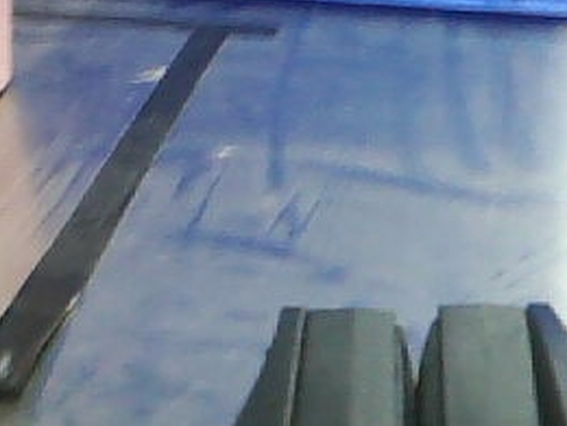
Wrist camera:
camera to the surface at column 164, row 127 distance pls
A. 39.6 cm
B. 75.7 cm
A
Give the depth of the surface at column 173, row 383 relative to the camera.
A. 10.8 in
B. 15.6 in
A
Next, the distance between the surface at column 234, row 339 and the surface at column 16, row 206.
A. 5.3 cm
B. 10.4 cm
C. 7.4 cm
B
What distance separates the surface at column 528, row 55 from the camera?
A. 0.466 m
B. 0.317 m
A
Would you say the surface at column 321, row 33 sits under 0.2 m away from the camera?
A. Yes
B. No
B
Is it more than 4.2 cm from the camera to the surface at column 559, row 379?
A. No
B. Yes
B
